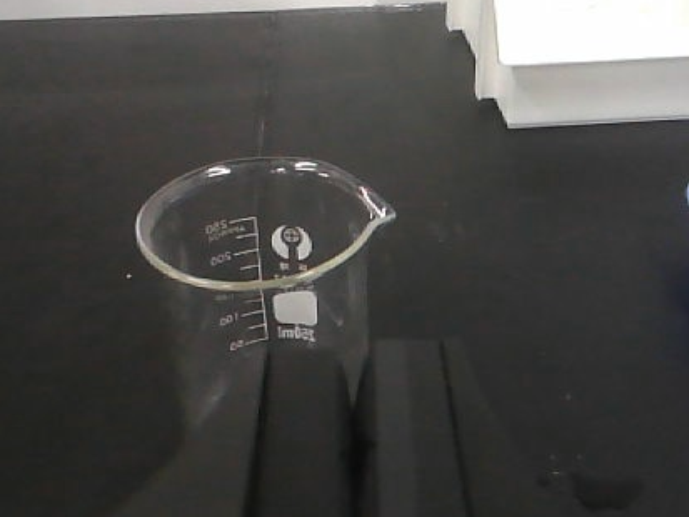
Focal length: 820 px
Query: Is the point at (558, 437) further away from the camera than the point at (451, 195)?
A. Yes
B. No
Result: B
Query: Estimate how far from the lens the point at (165, 361) is.
A. 71.0 cm
B. 35.4 cm
Result: B
Query: Give me the range from the camera to the point at (659, 65).
A. 48.6 cm
B. 33.8 cm
Result: A
Query: What's the z-distance of the point at (336, 342) from the camera?
A. 86.3 cm
B. 27.3 cm
C. 48.6 cm
D. 153.3 cm
Result: B
Query: Next: depth of the point at (322, 311) minus depth of the point at (467, 379).
A. 25.2 cm
B. 15.5 cm
Result: B
